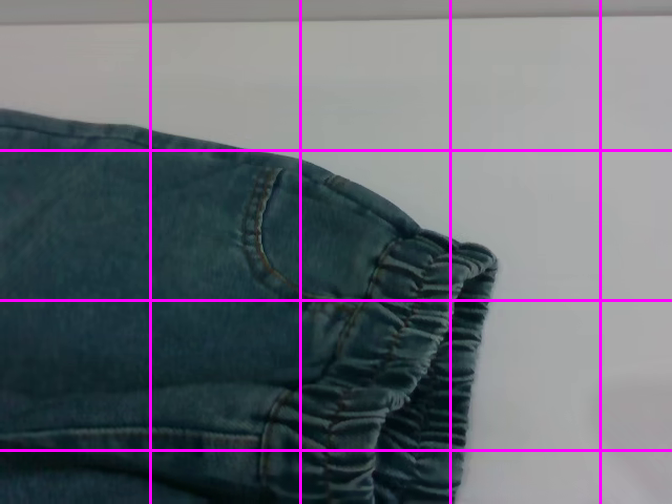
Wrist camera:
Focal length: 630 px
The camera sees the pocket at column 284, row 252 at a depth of 32.6 centimetres.
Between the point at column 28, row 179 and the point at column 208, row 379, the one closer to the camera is the point at column 208, row 379.
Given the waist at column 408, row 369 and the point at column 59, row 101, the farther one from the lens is the point at column 59, row 101.
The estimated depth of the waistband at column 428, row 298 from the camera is 28.6 centimetres.
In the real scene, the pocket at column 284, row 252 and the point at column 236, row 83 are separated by 14.8 centimetres, point to point.
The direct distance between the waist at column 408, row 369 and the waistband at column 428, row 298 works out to 3.4 centimetres.
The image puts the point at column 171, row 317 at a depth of 31.7 centimetres.
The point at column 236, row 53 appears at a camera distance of 43.3 centimetres.
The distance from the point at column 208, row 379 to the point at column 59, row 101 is 24.2 centimetres.
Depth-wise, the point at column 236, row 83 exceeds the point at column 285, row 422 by 16.2 centimetres.
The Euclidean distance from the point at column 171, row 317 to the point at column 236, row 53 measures 20.4 centimetres.
